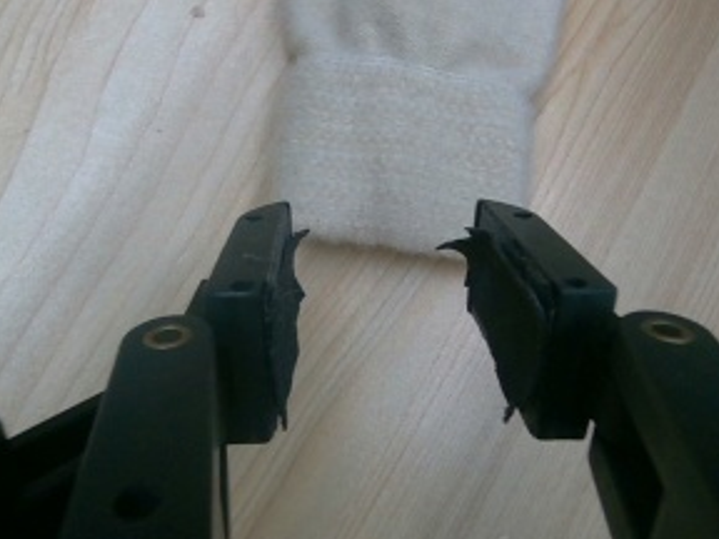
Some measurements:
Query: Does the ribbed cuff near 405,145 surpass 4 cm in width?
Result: Yes
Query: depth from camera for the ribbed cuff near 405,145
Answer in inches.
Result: Approximately 6.7 in.
